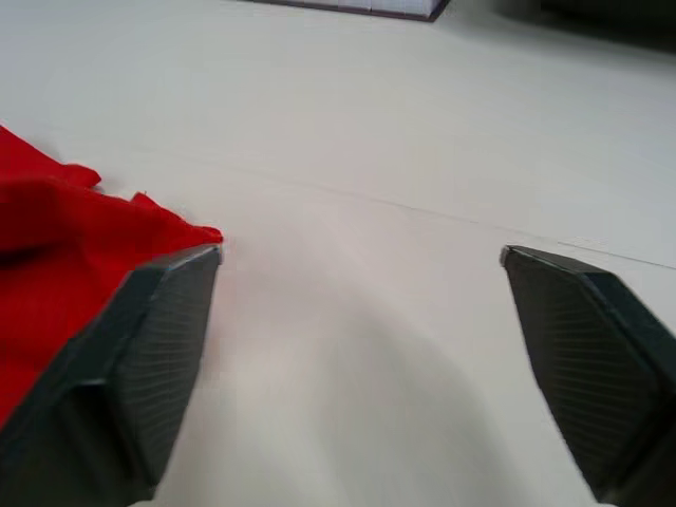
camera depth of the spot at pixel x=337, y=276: 16.8 cm.
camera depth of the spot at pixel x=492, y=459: 10.7 cm.
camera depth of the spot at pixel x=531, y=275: 8.9 cm.
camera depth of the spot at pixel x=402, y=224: 19.0 cm.
